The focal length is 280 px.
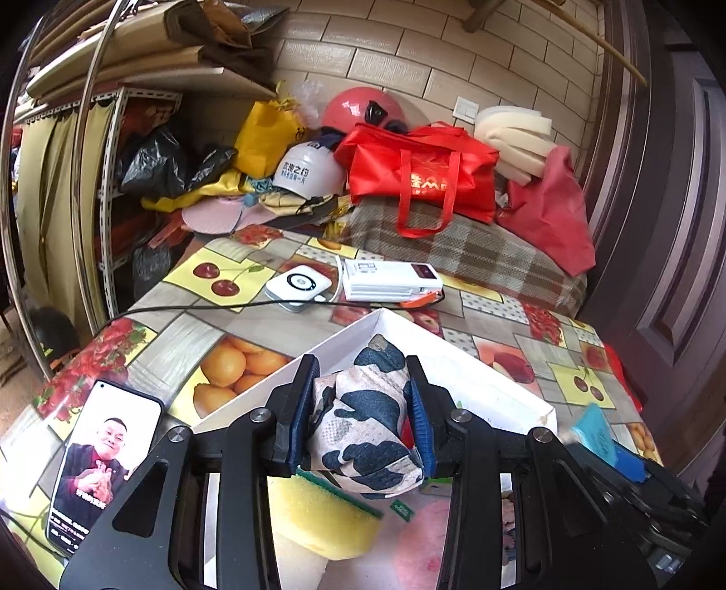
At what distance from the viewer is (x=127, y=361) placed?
18.7 cm

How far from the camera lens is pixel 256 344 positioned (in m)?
0.274

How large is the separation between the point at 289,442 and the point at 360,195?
626mm

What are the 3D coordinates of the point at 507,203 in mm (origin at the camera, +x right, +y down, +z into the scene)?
(449, -284, 731)

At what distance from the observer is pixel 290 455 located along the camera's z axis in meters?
0.065

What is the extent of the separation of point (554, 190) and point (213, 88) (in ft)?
3.362

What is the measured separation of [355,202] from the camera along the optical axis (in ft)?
2.143

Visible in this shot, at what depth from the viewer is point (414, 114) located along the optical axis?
2.301ft

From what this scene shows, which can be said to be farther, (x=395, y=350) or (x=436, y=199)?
(x=436, y=199)

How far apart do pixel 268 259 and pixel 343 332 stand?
0.220 meters

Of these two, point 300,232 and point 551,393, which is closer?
point 551,393

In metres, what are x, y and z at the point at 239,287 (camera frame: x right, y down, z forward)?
(-0.159, -0.013, 0.346)

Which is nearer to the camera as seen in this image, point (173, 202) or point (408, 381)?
point (408, 381)

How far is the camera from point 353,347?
301 millimetres

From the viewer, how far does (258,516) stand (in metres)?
0.042

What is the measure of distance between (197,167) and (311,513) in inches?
33.72

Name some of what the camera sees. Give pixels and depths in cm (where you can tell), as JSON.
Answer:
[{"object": "black cable", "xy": [204, 307]}, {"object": "white helmet", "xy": [304, 175], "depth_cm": 69.6}, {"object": "pink plush", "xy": [422, 545]}, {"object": "yellow sponge", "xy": [318, 513], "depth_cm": 14.3}, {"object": "white power bank", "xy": [390, 279], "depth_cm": 40.4}, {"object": "lit phone", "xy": [102, 459]}]

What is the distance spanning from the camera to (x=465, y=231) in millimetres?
650
